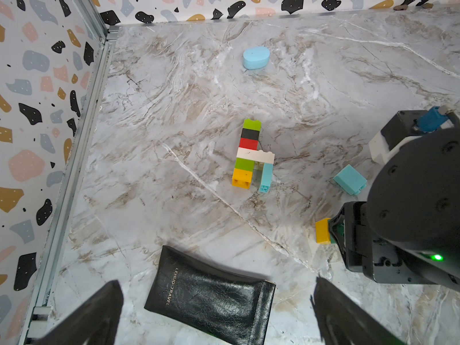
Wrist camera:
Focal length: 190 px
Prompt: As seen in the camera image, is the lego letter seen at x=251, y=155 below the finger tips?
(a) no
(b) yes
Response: (a) no

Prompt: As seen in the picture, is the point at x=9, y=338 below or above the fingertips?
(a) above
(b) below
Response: (b) below

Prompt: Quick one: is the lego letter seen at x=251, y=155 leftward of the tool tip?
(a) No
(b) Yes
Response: (a) No

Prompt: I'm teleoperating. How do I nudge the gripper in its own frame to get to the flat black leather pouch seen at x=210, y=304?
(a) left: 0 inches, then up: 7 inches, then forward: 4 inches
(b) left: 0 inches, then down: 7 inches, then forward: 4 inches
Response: (b) left: 0 inches, then down: 7 inches, then forward: 4 inches

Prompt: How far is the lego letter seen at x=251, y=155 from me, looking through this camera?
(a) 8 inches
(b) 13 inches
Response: (b) 13 inches

